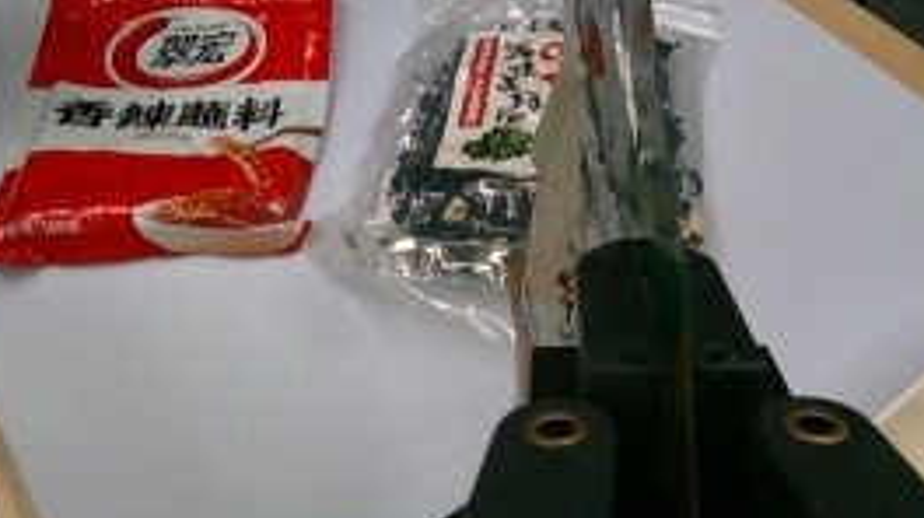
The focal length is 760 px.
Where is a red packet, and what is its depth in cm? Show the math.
Position in the image: (176, 89)
Edge pixels: (21, 106), (322, 110)
Span in pixels = sqrt((322 - 21)**2 + (110 - 106)**2) = 301 px
Actual span ~ 15.3 cm
Depth = focal length * actual span / span in pixels = 760 * 15.3 / 301 = 38.6 cm
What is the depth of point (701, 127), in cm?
44.0
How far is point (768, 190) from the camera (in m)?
0.420
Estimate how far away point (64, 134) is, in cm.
37.4
